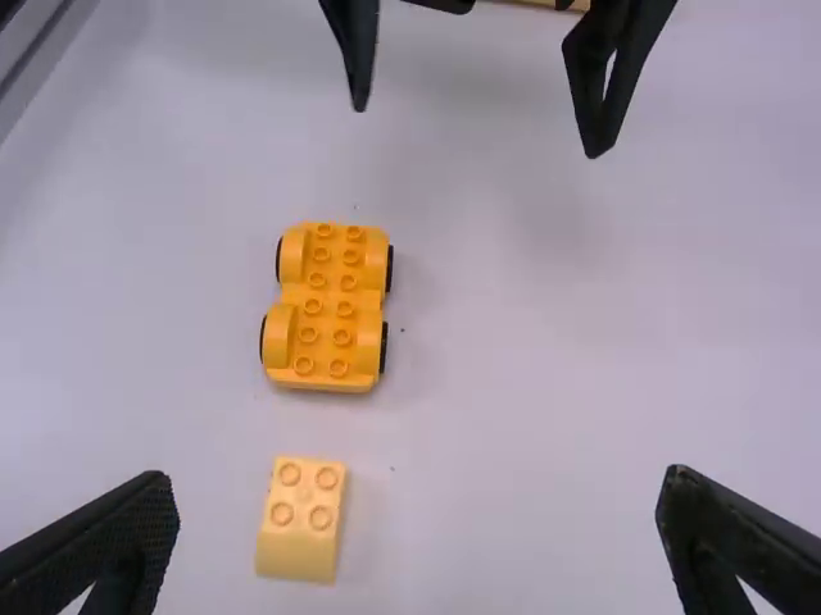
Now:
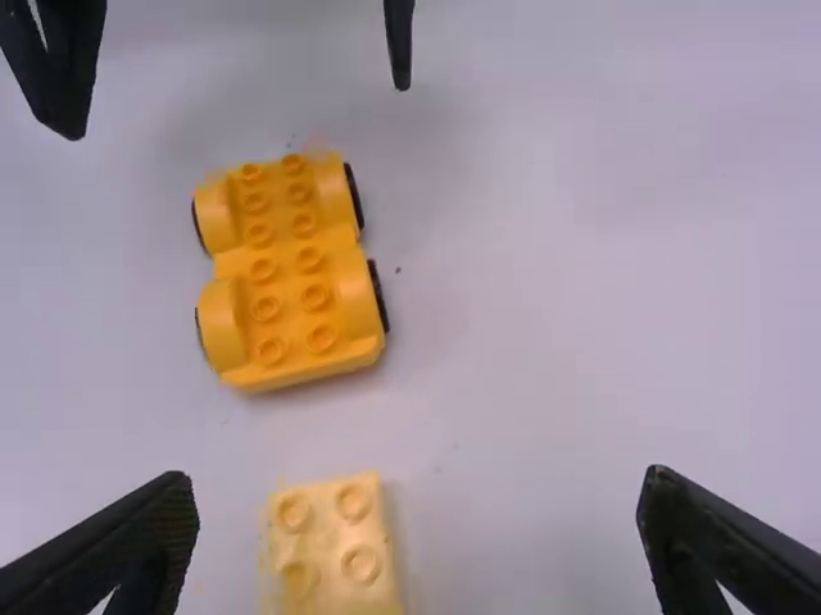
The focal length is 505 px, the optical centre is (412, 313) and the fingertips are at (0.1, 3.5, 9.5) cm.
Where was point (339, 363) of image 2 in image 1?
[345, 386]
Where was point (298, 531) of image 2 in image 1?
[289, 484]
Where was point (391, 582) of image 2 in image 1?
[334, 532]
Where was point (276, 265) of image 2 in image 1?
[322, 306]
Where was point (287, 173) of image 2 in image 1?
[348, 239]
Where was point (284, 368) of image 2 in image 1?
[308, 378]
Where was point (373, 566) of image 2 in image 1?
[327, 520]
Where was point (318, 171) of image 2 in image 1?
[370, 245]
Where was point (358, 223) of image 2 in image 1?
[385, 290]
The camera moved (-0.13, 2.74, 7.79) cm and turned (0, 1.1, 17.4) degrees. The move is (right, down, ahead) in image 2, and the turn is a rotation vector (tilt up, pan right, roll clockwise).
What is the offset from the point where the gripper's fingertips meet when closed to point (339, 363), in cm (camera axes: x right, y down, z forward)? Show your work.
Same point in image 1: (345, 386)
Lens distortion: small
With the camera's turn undone = (345, 386) rotated by (0, -1.1, -17.4) degrees = (360, 404)
Parallax in y = 404 - 363 = 41 px
Pixels from centre = 404 - 313 = 91 px
Depth = (focal length * move down - pixels from centre * move ahead) / parallax = (505 * 2.74 - 91 * 7.79) / 41 = (1383.7 - 708.89) / 41 = 674.81 / 41 = 16.5 cm
Right of the camera = (x - centre x) * depth / focal length = (339 - 412) * 16.5 / 505 = -2.4 cm
Down from the camera = (y - centre y) * depth / focal length = (363 - 313) * 16.5 / 505 = 1.6 cm
Offset = (right, down, depth) - fingertips = (-2.4, 1.6, 16.5) - (0.1, 3.5, 9.5) = (-2.5, -1.9, 7.0) cm
Between the fingers? no
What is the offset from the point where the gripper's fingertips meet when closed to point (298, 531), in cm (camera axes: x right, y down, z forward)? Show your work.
Same point in image 1: (289, 484)
Lens distortion: small
With the camera's turn undone = (289, 484) rotated by (0, -1.1, -17.4) degrees = (336, 515)
Parallax in x = 336 - 298 = 38 px
Pixels from centre = 336 - 412 = -76 px
Depth = (focal length * move right - pixels from centre * move ahead) / parallax = (505 * (-0.13) - (-76) * 7.79) / 38 = (-65.65 - (-592.04)) / 38 = 526.39 / 38 = 13.9 cm
Right of the camera = (x - centre x) * depth / focal length = (298 - 412) * 13.9 / 505 = -3.1 cm
Down from the camera = (y - centre y) * depth / focal length = (531 - 313) * 13.9 / 505 = 6.0 cm
Offset = (right, down, depth) - fingertips = (-3.1, 6.0, 13.9) - (0.1, 3.5, 9.5) = (-3.2, 2.5, 4.4) cm
Between the fingers? no
